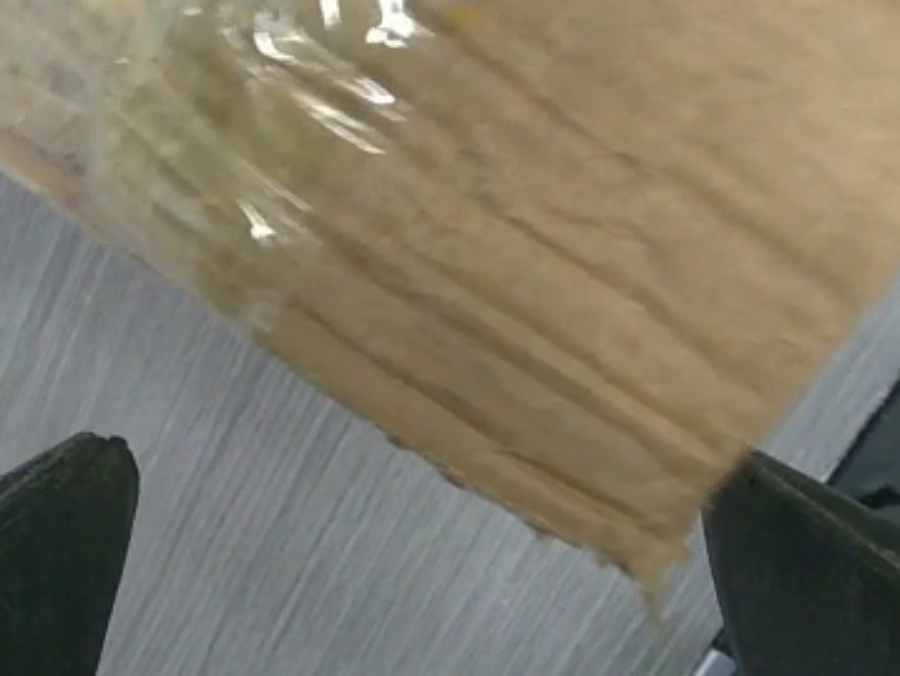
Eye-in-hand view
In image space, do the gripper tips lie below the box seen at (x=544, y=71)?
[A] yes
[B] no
[A] yes
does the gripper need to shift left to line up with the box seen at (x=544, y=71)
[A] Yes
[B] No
[B] No
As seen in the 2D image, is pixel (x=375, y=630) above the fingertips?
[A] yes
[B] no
[B] no
